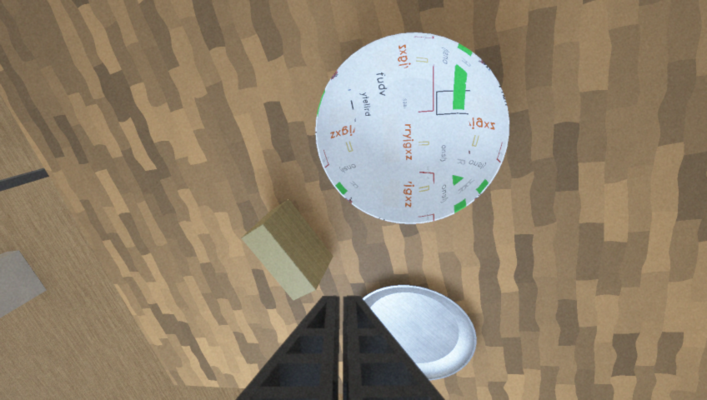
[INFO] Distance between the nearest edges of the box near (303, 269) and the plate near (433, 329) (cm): 8
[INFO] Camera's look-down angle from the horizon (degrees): 63
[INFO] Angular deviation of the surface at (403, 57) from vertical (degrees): 38
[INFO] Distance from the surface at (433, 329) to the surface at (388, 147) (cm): 32
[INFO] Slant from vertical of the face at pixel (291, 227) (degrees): 0
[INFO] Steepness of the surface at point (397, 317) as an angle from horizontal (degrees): 0
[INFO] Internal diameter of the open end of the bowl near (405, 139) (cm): 21
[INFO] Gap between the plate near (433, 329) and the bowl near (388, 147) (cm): 15
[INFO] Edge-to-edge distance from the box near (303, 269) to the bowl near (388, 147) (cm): 11
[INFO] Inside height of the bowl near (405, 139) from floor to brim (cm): 7
